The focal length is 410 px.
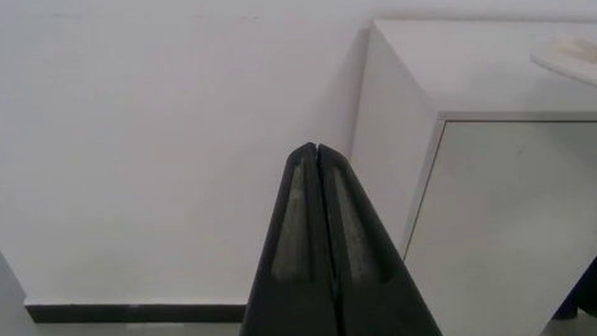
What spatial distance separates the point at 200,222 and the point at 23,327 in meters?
0.576

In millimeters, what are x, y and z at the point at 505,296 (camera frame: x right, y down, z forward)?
(267, 166, 537)

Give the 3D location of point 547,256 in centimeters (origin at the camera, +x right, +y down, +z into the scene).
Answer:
(29.7, 10.6, 49.9)

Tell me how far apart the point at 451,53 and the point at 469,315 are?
34.0cm

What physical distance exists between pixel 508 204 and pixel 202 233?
0.577 metres

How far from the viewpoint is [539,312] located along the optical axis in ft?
1.883

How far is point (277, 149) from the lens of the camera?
713 mm

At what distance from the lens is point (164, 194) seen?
76.2 cm

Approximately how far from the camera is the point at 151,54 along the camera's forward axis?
59.6 cm

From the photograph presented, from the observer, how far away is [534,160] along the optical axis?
411mm

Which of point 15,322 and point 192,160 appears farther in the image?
point 15,322

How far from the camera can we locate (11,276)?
1.056 metres

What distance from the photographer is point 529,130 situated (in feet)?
1.252

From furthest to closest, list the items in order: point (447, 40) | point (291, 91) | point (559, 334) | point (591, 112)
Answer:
point (559, 334) → point (291, 91) → point (447, 40) → point (591, 112)

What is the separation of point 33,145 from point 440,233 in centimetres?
65.4

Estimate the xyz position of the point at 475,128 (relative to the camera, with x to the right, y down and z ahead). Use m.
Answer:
(0.159, -0.035, 0.377)

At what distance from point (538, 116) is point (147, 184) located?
620 mm

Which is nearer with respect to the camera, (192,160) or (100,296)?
(192,160)

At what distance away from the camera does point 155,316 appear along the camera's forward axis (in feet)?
3.234

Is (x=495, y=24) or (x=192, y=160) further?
(x=192, y=160)

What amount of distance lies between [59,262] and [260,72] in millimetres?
628

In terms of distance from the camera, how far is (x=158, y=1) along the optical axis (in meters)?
0.551

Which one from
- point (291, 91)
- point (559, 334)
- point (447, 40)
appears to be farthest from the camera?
point (559, 334)
